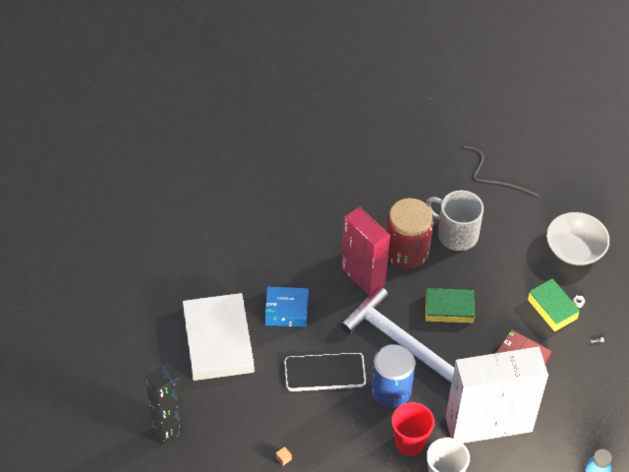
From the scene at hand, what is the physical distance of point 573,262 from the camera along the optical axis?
2.996 m

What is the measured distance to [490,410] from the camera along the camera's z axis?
8.940ft

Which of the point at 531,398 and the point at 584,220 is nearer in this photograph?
the point at 531,398

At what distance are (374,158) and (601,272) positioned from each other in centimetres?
51.8

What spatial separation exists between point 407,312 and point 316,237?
244 mm

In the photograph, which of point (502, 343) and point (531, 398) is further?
point (502, 343)

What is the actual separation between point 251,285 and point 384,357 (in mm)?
351

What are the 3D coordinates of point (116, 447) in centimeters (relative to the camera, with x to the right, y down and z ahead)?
(-35.7, 38.2, 279.3)

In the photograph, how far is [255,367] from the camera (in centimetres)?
289.3

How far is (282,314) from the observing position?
9.600 ft

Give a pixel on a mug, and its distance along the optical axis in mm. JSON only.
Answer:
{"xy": [458, 219], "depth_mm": 3091}

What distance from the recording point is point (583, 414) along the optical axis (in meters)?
2.847

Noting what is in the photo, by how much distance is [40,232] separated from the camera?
306.1 centimetres

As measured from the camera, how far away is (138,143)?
319.5cm

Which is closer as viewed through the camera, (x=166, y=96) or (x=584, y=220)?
(x=584, y=220)

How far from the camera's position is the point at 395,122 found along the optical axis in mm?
3237

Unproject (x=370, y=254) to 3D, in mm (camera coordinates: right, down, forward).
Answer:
(103, 34, 2881)

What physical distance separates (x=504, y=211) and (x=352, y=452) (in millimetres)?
624
